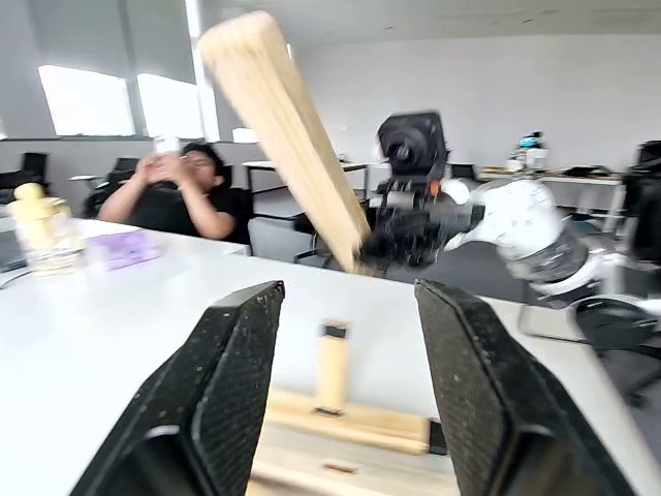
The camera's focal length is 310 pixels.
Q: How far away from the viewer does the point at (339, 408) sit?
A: Approximately 336 millimeters.
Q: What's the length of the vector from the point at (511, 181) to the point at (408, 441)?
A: Approximately 265 millimeters.
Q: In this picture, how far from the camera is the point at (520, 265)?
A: Approximately 311 millimeters.
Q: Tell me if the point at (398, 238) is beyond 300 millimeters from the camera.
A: No.
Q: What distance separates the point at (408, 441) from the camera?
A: Approximately 309 millimeters.
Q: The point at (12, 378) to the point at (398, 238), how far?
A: Approximately 504 millimeters.
